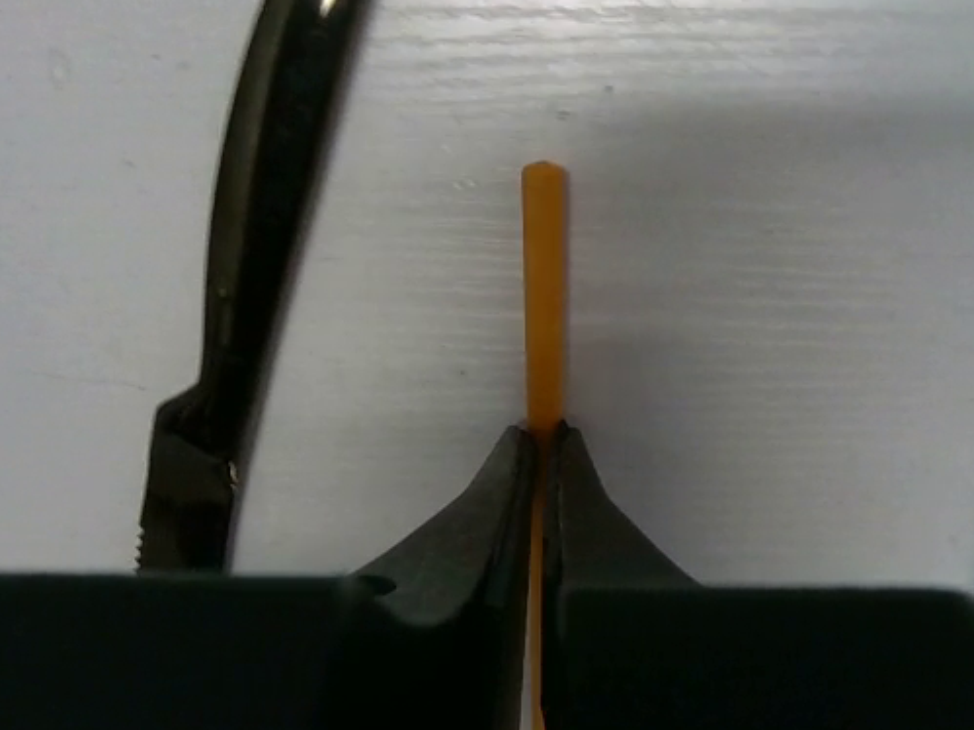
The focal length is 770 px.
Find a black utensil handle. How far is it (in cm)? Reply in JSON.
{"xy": [301, 38], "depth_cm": 12.4}
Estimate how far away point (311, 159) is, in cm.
13.2
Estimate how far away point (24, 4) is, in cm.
13.1
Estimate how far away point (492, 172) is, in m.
0.13
